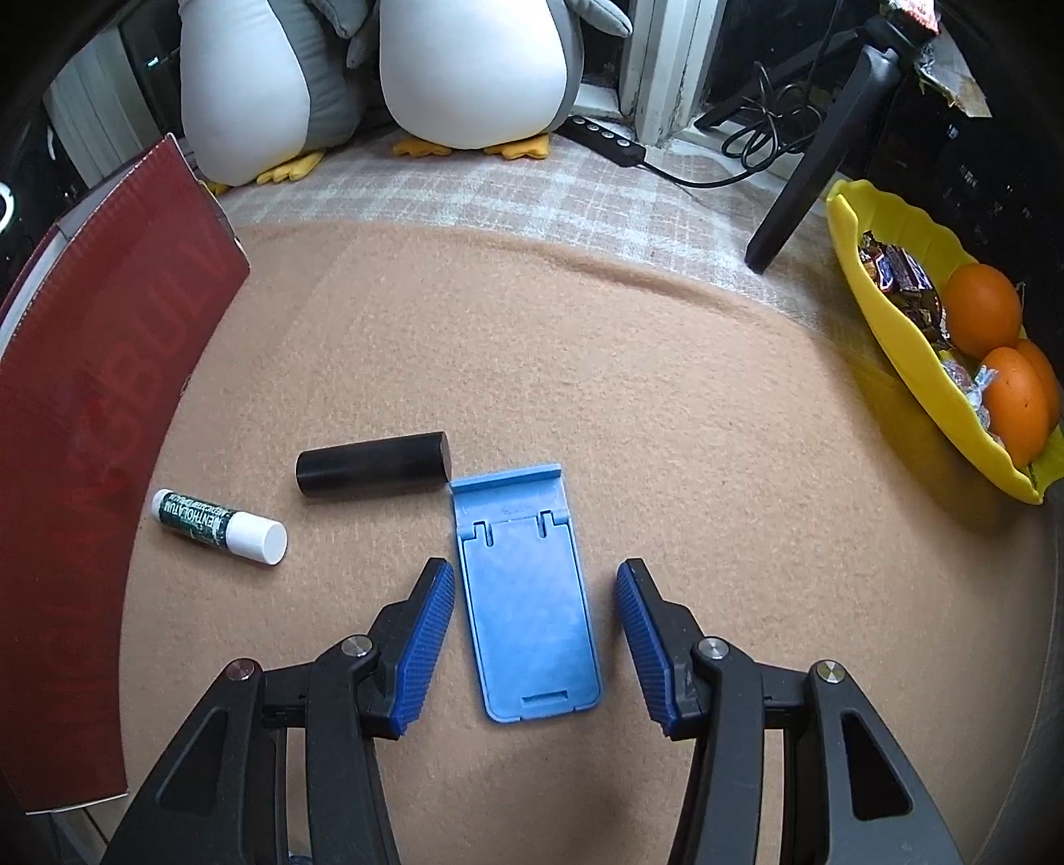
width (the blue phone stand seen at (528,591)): 3.6 cm
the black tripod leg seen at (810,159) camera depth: 12.3 cm
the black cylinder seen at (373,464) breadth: 1.8 cm
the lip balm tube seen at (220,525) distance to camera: 11.2 cm
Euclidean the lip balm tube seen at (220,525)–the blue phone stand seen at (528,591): 10.9 cm
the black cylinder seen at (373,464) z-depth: 12.1 cm
